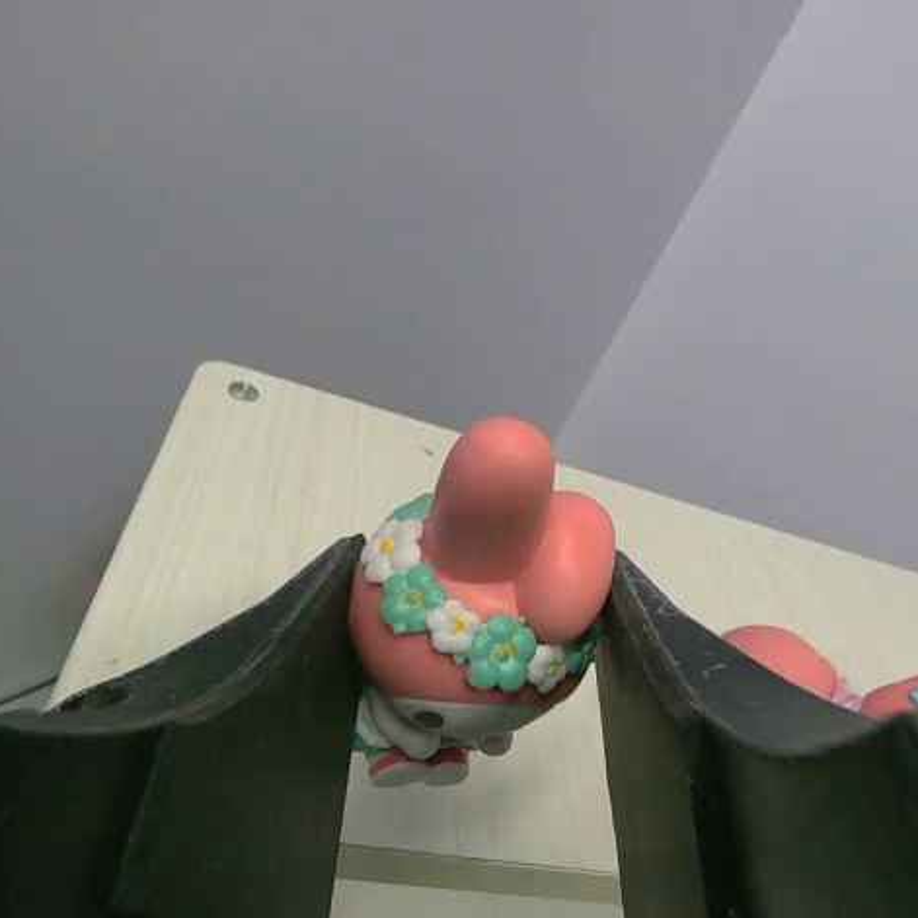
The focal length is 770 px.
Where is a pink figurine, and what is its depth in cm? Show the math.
Position in the image: (482, 583)
Edge pixels: (375, 534), (559, 700)
Span in pixels = √((559 - 375)² + (700 - 534)²) = 248 px
Real span ≈ 3.9 cm
Distance from the camera = focal length · real span / span in pixels = 770 · 3.9 / 248 = 12.1 cm
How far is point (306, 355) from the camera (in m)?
0.504
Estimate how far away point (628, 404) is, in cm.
80.3
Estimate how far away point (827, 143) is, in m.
0.639
